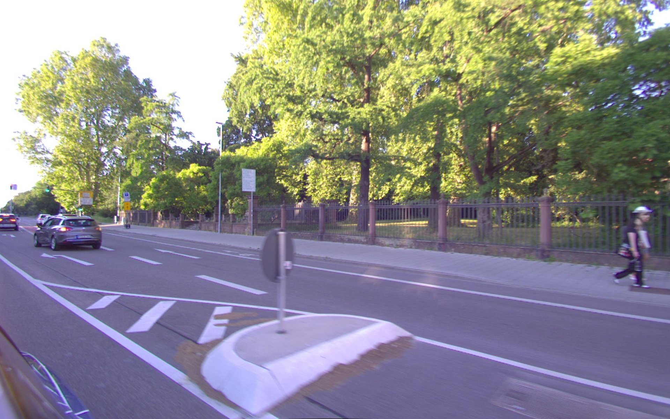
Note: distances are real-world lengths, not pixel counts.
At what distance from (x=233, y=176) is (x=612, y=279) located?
79.6ft

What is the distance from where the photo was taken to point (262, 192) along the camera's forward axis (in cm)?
2549

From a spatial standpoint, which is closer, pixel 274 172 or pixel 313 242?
pixel 313 242

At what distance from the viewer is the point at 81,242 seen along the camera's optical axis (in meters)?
14.1

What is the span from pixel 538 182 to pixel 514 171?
2482 cm

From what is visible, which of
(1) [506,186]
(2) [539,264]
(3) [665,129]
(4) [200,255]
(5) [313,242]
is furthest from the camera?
(5) [313,242]

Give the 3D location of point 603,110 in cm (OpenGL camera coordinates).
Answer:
(755, 262, -963)

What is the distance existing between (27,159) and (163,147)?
2253 cm

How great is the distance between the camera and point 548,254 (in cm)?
1107

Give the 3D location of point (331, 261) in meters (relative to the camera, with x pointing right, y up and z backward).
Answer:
(0.06, -1.87, -12.52)

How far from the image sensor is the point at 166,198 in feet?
121

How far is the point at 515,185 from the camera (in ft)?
52.4

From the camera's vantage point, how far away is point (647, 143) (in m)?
8.39

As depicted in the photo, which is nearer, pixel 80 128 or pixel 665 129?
pixel 665 129

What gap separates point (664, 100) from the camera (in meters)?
8.68

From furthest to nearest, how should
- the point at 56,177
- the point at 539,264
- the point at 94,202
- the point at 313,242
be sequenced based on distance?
the point at 56,177 > the point at 94,202 > the point at 313,242 > the point at 539,264

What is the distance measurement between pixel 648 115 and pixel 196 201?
37.4m

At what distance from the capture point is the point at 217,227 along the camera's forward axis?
28.8 metres

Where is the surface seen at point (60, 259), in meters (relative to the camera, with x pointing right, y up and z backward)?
(-9.05, -1.69, -11.72)

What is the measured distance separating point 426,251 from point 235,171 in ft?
67.2

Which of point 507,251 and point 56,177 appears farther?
point 56,177

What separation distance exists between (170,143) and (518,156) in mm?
45132

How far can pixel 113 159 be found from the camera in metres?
56.1
